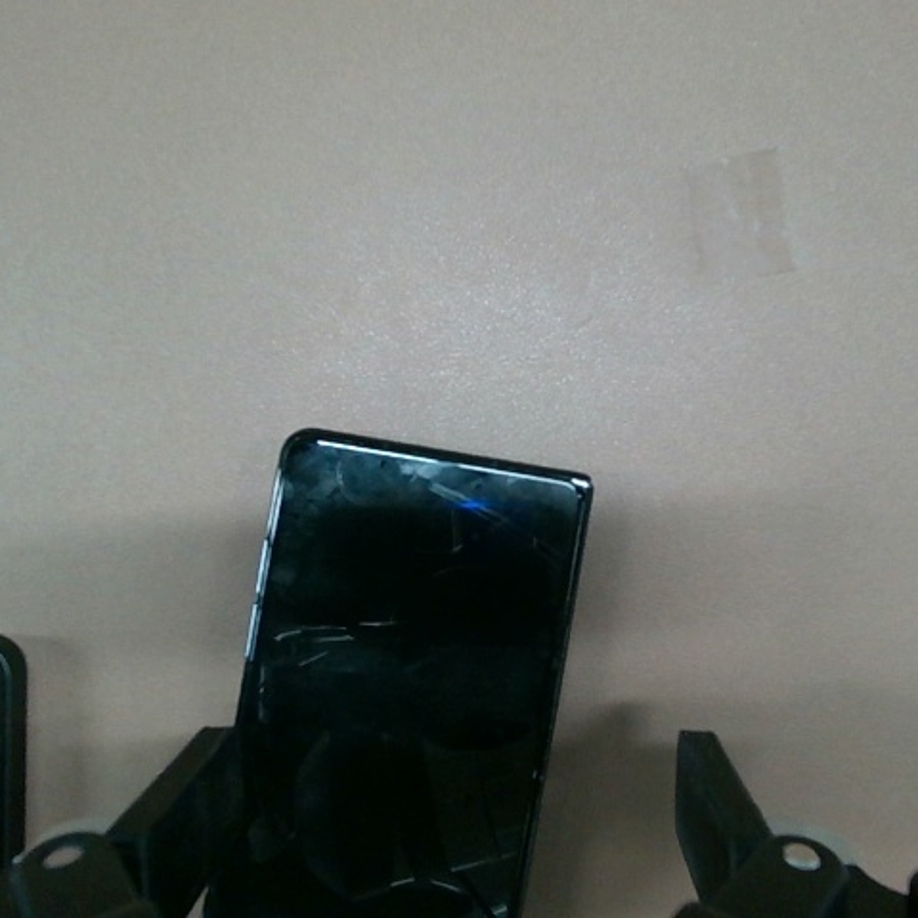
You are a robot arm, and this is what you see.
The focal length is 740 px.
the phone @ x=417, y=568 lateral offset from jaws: left: 0.01 m
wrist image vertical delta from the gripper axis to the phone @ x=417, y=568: up: 0.04 m
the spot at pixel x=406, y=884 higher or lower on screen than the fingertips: lower
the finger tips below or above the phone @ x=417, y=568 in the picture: below
